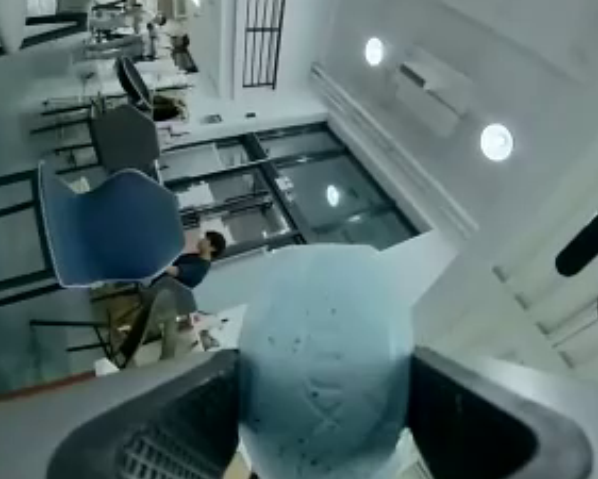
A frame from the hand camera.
Identify the one closer to the camera: pixel (145, 335) or pixel (198, 303). Reply in plain English.
Pixel (145, 335).
How far is pixel (226, 286) from me, looking through this camera in cm? Reply in plain English.
The camera is 423 cm from pixel (226, 286).
Let me know the depth of pixel (479, 303). (in cm) Reply in plain English.
About 217 cm.
Distance from pixel (388, 205) to pixel (145, 335) in cm? Reply in plain English.
Straight line: 485 cm.
